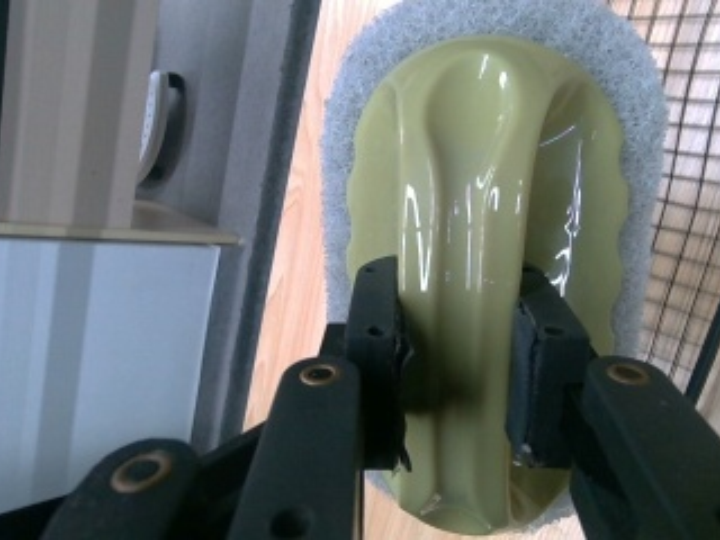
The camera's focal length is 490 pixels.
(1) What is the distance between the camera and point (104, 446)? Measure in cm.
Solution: 132.6 cm
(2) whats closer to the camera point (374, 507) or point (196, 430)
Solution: point (374, 507)
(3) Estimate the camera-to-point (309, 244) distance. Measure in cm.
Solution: 42.2 cm
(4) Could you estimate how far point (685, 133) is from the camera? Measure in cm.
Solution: 23.3 cm
